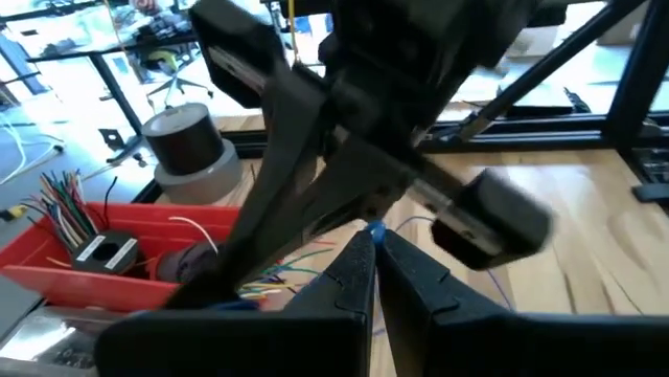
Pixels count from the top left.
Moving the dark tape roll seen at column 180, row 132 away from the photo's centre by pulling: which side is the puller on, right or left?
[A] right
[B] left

[B]

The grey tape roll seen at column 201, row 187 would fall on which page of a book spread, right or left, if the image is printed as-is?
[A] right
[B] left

[B]

